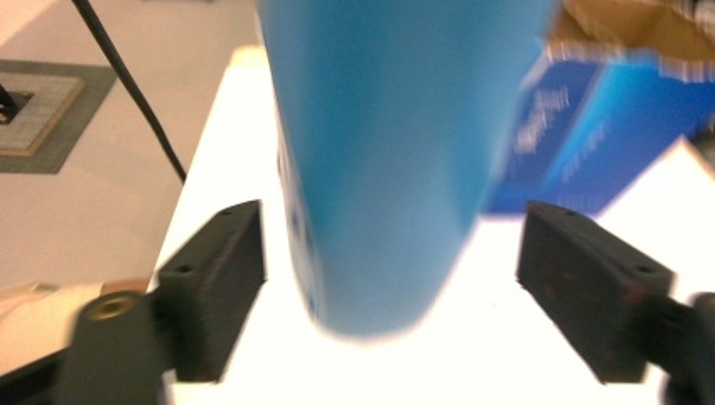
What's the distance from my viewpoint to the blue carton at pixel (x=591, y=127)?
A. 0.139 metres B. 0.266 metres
B
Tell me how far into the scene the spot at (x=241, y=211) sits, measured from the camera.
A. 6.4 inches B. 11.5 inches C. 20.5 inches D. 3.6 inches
D
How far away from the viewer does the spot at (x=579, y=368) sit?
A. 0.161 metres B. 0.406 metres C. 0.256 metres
C
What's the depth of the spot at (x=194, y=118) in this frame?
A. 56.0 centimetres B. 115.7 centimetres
B
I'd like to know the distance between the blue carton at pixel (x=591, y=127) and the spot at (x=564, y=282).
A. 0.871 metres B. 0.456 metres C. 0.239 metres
C
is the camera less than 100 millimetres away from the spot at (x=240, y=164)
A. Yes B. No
B
